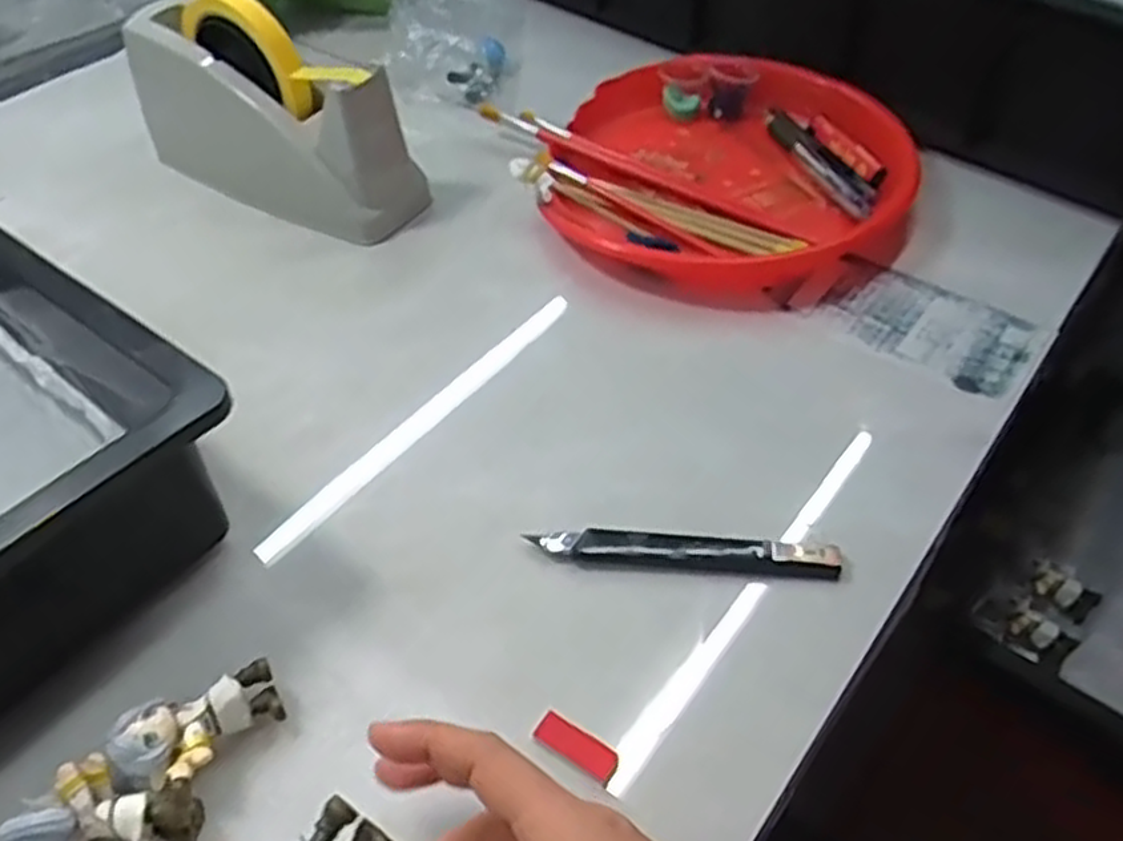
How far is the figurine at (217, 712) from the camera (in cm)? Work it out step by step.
Edge pixels: (107, 761), (278, 693)
True size: about 7.2 cm
Size in the image = sqrt((278 - 107)^2 + (761 - 693)^2) = 184 px
Focal length: about 900 px
Distance = focal length * true size / size in the image = 900 * 7.2 / 184 = 35.2 cm
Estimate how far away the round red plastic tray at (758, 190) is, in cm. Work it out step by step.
Edge pixels: (542, 204), (914, 204)
True size: about 25.1 cm
Size in the image = 914 - 542 = 372 px
Distance = focal length * true size / size in the image = 900 * 25.1 / 372 = 60.7 cm
